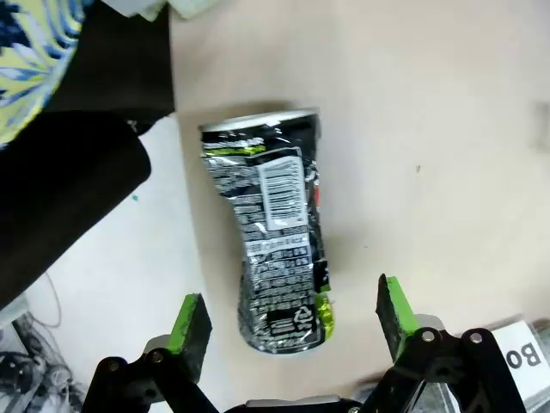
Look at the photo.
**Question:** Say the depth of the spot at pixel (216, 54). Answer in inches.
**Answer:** 5.6 in

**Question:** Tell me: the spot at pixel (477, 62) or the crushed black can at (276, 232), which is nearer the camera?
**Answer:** the crushed black can at (276, 232)

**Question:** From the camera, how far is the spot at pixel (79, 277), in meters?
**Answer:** 1.090 m

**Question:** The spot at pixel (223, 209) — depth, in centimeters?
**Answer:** 16.7 cm

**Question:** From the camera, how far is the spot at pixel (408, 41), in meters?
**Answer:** 0.146 m

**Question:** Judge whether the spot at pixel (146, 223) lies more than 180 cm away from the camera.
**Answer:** no

